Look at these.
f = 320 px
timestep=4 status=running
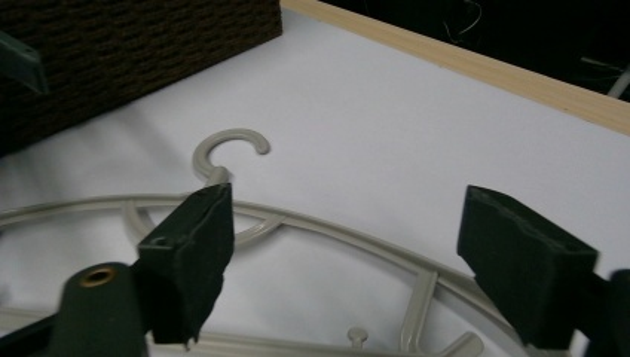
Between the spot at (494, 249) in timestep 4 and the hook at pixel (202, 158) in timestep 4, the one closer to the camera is the spot at (494, 249) in timestep 4.
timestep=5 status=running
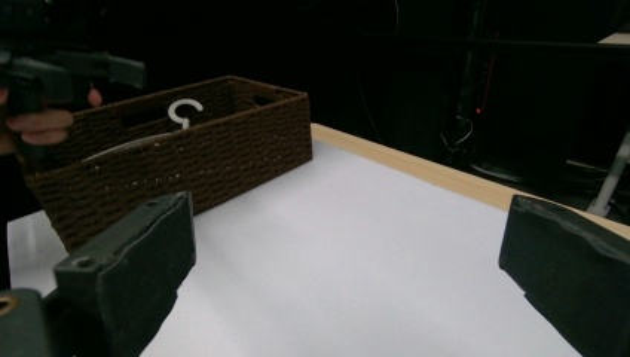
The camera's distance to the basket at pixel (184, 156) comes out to 427 mm.
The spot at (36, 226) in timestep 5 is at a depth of 491 mm.
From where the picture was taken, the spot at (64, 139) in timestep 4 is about 318 mm away.
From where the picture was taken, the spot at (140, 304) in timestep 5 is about 68 mm away.
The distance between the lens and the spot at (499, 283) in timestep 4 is 80 mm.
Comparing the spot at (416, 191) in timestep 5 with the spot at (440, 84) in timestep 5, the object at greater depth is the spot at (440, 84) in timestep 5.
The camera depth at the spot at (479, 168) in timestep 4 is 257 mm.
